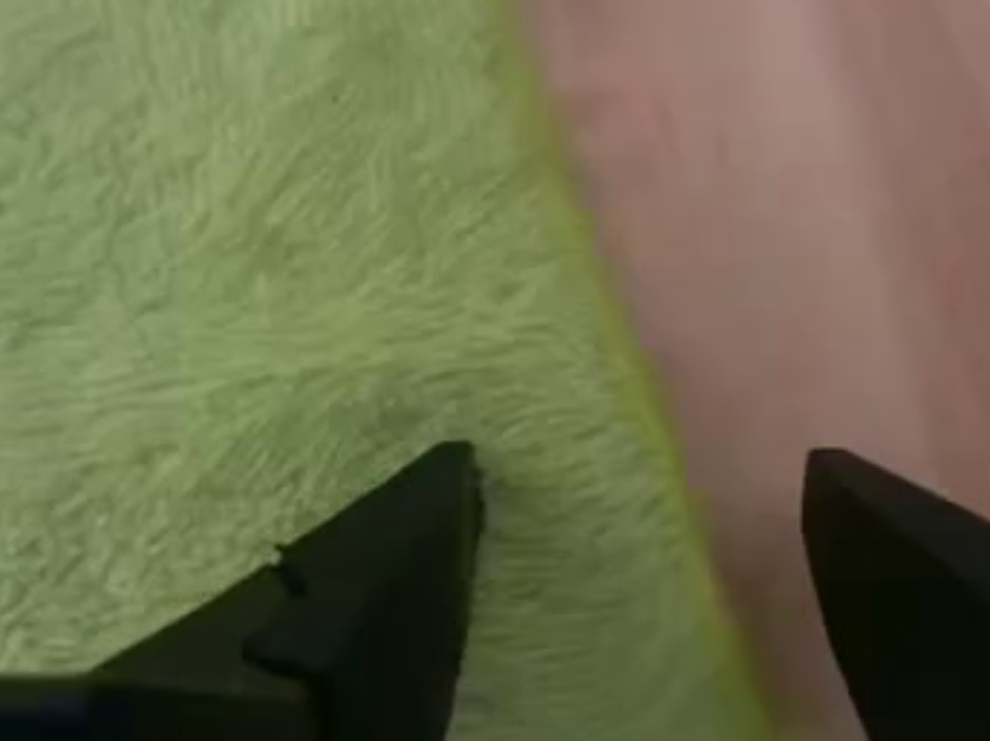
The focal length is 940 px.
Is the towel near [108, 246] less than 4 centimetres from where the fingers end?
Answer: Nope.
